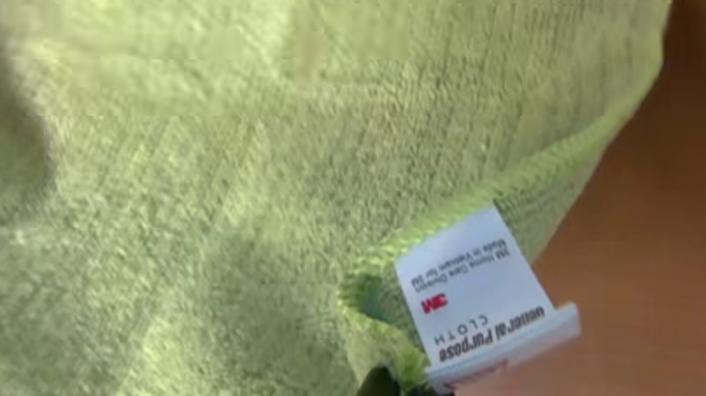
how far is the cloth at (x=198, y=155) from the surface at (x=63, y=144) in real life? 6 centimeters
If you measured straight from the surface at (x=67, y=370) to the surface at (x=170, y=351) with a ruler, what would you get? 4 centimeters
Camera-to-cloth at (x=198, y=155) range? 23 centimeters
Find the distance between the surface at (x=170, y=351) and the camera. 22 centimeters
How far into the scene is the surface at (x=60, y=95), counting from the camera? 25 centimeters
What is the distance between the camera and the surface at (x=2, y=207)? 25 centimeters
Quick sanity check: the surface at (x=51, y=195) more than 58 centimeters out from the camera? no
